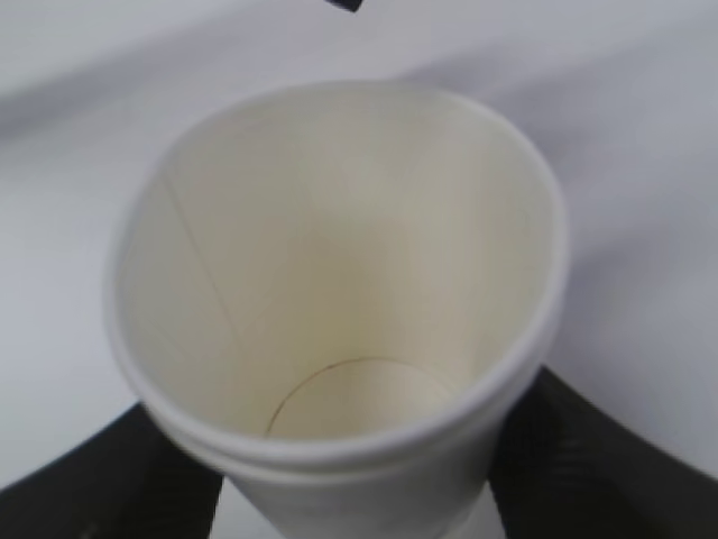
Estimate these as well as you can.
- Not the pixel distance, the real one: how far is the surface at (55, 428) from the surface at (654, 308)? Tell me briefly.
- Around 21.5 cm.
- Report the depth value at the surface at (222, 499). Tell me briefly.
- Depth: 17.0 cm.
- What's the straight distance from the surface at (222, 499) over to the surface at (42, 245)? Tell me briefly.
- Looks like 17.5 cm.
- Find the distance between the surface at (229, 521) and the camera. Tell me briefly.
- Maybe 16.5 cm.
